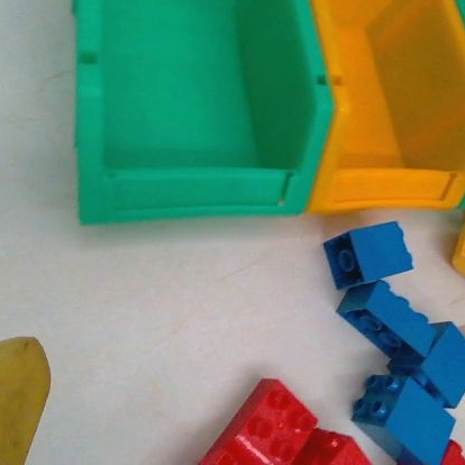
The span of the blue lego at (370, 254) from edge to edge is 3.1 centimetres.
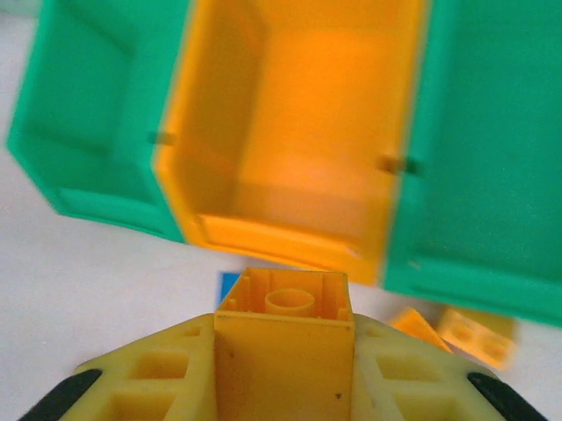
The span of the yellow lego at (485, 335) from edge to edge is 2.2 centimetres.
